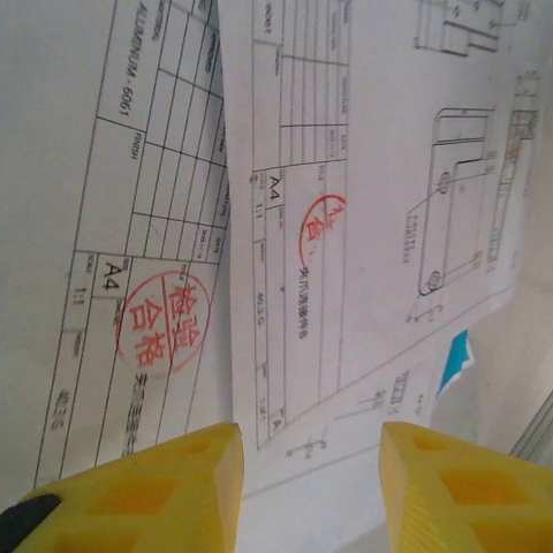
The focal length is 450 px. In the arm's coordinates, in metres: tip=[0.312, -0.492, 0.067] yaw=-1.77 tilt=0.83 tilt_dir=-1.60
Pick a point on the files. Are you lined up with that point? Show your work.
Files: at (372, 230)
Spot straight below the gripper: (204, 379)
Offset right in the picture ~ 0.066 m
Offset up in the picture ~ 0.029 m
Picture right, in the arm's axes = (cos(yaw), sin(yaw)) = (cos(-1.77), sin(-1.77)) = (-0.198, -0.980)
Picture up, in the arm's axes = (-sin(yaw), cos(yaw)) = (0.980, -0.198)
Move = offset right * picture right + offset up * picture up = 0.066 * (-0.198, -0.980) + 0.029 * (0.980, -0.198) = (0.015, -0.070) m
Target = tip + move = (0.312, -0.492) + (0.015, -0.070) = (0.327, -0.562) m
Length of the move = sqrt(0.015**2 + (-0.070)**2) = 0.072 m
Lined up (within 0.02 m)? 0.072 >= 0.02, so no
